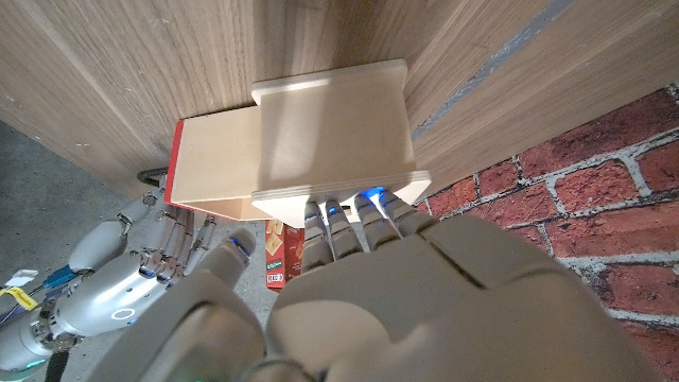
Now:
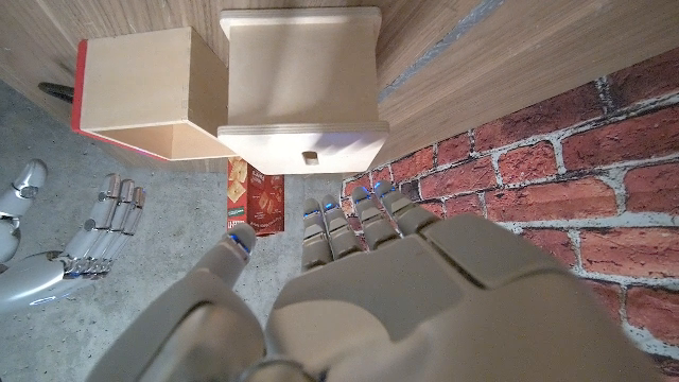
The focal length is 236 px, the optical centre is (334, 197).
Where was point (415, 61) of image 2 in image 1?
[446, 99]
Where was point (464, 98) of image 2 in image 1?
[504, 126]
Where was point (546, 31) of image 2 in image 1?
[596, 48]
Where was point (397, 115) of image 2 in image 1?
[430, 152]
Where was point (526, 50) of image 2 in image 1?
[573, 70]
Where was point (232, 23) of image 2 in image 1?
[263, 93]
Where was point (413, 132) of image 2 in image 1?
[449, 165]
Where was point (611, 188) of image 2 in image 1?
out of view
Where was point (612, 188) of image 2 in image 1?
out of view
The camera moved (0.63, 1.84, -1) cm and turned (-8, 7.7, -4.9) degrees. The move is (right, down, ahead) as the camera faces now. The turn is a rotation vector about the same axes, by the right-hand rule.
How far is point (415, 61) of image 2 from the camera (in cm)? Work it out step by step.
Same point in image 1: (446, 99)
Lens distortion: small, but non-square pixels can throw off triangulation
Depth ~ 29.0 cm
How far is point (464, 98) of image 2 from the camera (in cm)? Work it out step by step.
Same point in image 1: (504, 126)
Lens distortion: small, but non-square pixels can throw off triangulation
Depth ~ 38.0 cm
